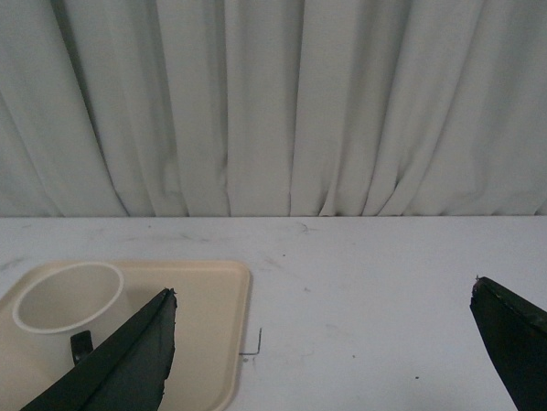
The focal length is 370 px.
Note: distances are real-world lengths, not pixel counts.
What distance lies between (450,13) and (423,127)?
0.476 feet

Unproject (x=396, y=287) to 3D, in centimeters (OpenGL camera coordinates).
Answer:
(16.3, -10.9, -47.7)

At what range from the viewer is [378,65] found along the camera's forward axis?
0.482 meters

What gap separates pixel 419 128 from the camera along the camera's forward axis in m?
0.509

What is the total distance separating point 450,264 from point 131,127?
0.493 meters

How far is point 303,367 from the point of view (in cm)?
37.5

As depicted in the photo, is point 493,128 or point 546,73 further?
point 493,128

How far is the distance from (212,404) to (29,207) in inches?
19.65

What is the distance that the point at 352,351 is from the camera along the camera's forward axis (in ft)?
1.286

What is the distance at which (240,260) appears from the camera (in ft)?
1.744

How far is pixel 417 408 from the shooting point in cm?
33.4

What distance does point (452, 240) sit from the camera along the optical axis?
1.864ft

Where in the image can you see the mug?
[65,306]

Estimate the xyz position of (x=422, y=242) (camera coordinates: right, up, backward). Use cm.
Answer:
(23.4, -5.8, -56.7)

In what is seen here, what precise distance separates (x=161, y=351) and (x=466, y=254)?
55.2 cm

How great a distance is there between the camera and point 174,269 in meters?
0.513

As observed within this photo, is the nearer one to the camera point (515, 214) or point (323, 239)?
point (323, 239)

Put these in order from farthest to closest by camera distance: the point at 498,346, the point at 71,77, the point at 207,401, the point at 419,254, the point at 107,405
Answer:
the point at 419,254, the point at 71,77, the point at 207,401, the point at 498,346, the point at 107,405
